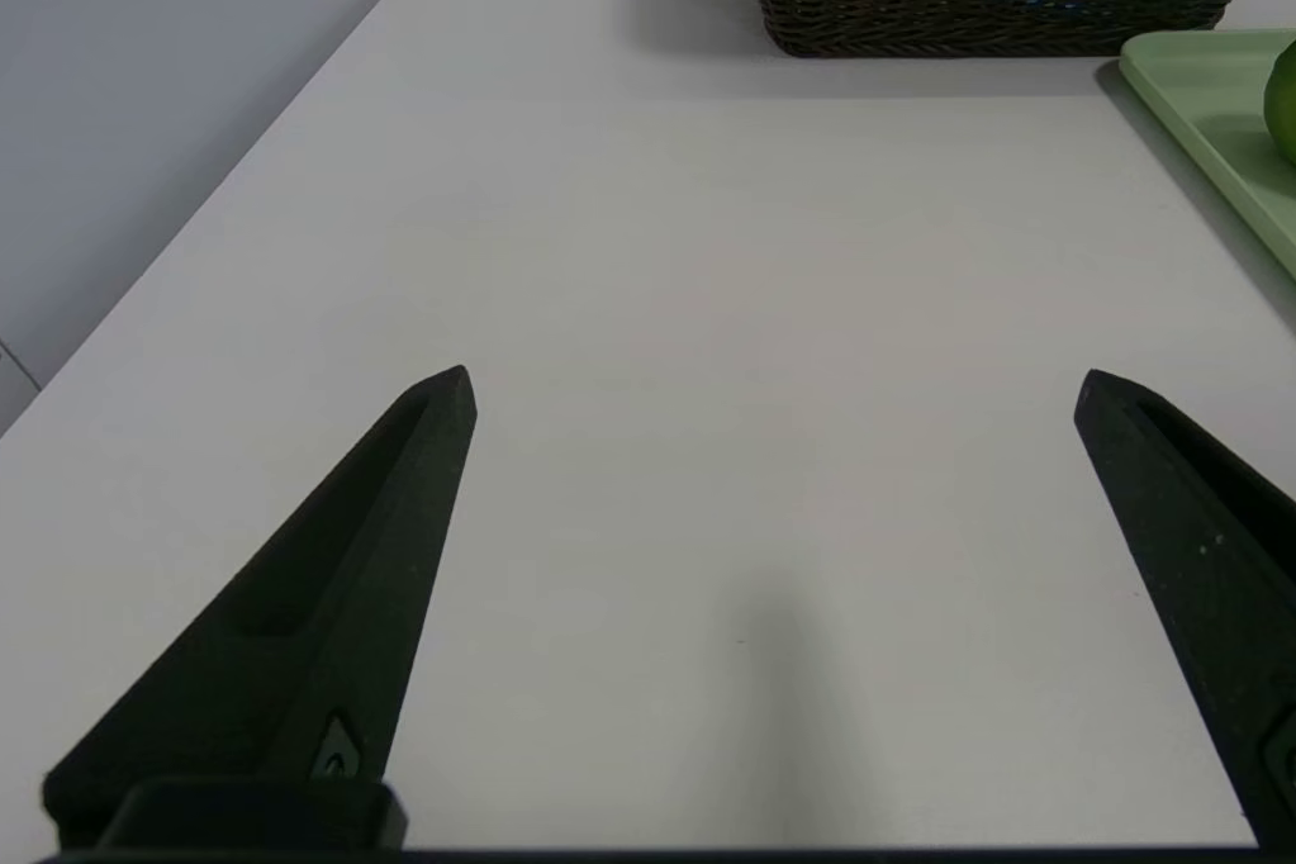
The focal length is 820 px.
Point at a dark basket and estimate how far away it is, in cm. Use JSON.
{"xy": [854, 4], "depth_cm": 41.2}
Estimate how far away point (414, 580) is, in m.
0.10
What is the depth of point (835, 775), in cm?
17.3
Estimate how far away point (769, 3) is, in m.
0.43
